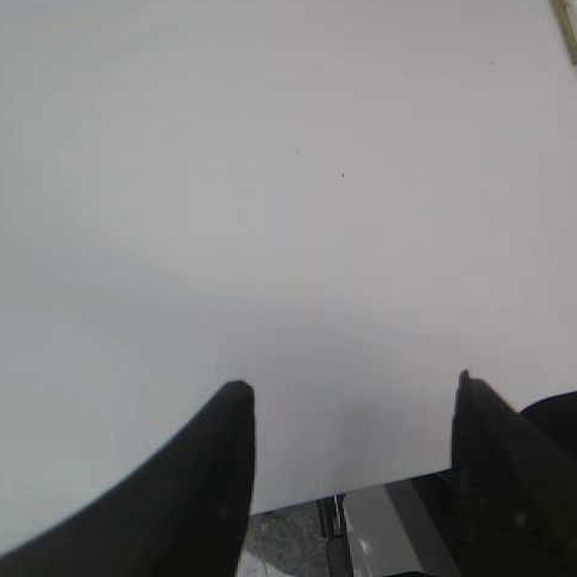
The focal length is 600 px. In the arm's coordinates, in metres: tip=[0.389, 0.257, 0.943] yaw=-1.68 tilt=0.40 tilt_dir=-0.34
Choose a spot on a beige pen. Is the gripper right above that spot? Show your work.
Beige pen: at (571, 12)
Where the gripper would land: (316, 335)
Error right in the picture ~ 0.128 m
Error up in the picture ~ 0.165 m
Picture right, in the arm's axes = (cos(yaw), sin(yaw)) = (cos(-1.68), sin(-1.68)) = (-0.109, -0.994)
Picture up, in the arm's axes = (-sin(yaw), cos(yaw)) = (0.994, -0.109)
Move = error right * picture right + error up * picture up = 0.128 * (-0.109, -0.994) + 0.165 * (0.994, -0.109) = (0.150, -0.145) m
Target = tip + move = (0.389, 0.257) + (0.150, -0.145) = (0.539, 0.112) m
Distance to move = sqrt(0.150**2 + (-0.145)**2) = 0.209 m
Lined up (within 0.02 m)? 0.209 >= 0.02, so no
